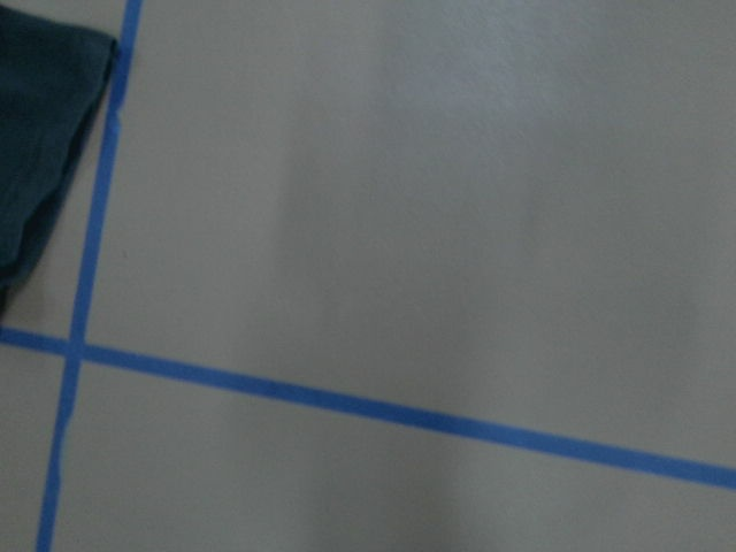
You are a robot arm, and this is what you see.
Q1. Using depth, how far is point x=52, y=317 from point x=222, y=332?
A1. The 3D distance between point x=52, y=317 and point x=222, y=332 comes to 10.5 cm.

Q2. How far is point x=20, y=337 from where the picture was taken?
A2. In this image, the depth of point x=20, y=337 is roughly 31.2 cm.

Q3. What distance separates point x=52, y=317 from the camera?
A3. From the lens, point x=52, y=317 is about 31.0 cm away.

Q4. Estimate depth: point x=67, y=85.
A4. The image puts point x=67, y=85 at a depth of 31.1 cm.

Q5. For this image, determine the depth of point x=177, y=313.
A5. Point x=177, y=313 sits 30.0 cm from the camera.

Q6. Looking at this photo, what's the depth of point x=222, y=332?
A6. From where the picture was taken, point x=222, y=332 is about 29.7 cm away.

